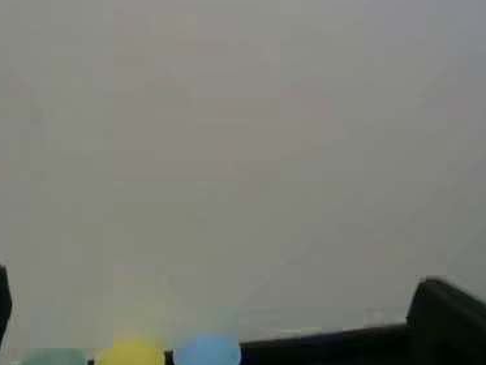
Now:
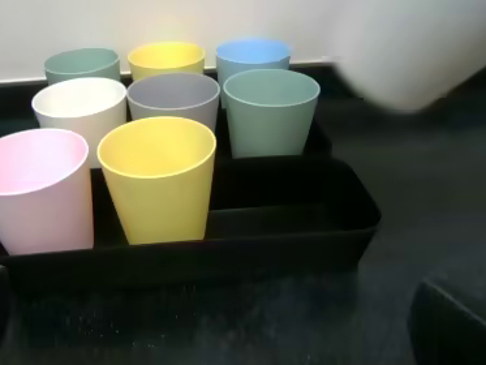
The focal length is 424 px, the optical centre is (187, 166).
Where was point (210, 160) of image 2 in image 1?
out of view
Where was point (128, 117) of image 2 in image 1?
out of view
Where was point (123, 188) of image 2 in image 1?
out of view
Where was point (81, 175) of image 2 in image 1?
out of view
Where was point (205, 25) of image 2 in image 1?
[166, 321]
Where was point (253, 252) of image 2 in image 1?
out of view
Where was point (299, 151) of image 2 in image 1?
out of view
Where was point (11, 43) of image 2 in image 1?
out of view
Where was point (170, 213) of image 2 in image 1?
out of view
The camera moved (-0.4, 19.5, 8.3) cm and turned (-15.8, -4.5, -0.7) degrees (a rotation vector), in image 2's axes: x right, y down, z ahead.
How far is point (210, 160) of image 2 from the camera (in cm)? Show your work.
Same point in image 1: out of view, so can't triangulate
Depth ≈ 25.2 cm
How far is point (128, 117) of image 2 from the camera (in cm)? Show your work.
Same point in image 1: out of view, so can't triangulate
Depth ≈ 35.2 cm
